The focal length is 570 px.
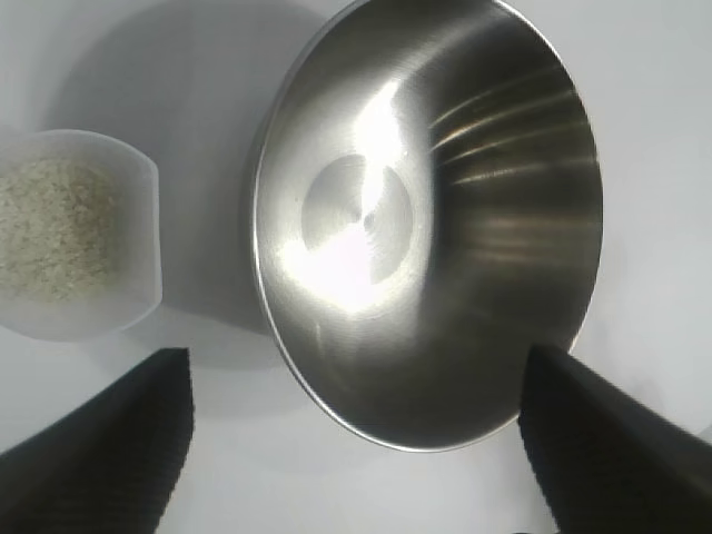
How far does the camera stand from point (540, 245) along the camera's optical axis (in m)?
0.33

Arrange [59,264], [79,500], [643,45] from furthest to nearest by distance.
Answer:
[643,45], [59,264], [79,500]

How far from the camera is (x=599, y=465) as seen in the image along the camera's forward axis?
90 mm

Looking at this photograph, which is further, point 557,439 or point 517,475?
point 517,475

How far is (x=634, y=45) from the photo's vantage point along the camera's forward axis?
1.434 ft

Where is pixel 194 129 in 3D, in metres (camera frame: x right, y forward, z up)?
(-0.088, 0.302, 0.064)

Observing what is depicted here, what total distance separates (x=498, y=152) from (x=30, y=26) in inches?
9.58

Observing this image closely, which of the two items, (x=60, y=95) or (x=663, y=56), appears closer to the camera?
(x=60, y=95)

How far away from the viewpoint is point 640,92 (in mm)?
444

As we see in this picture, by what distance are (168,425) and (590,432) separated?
0.07m

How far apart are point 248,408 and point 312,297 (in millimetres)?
73

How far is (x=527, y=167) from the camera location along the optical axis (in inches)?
12.91

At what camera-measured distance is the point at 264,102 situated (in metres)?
0.32

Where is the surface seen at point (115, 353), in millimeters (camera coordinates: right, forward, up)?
(-123, 287, -50)

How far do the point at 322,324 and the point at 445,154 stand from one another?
0.13 m

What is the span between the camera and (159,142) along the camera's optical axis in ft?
0.96

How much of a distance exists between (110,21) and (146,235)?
0.10 m

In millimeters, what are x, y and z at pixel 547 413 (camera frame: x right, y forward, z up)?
(35, 109, -30)

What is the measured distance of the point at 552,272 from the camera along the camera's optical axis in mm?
325

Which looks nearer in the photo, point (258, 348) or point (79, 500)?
point (79, 500)

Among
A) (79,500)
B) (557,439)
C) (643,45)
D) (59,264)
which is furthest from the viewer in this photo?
(643,45)

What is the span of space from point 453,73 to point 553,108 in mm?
56

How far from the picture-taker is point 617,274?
1.466 ft
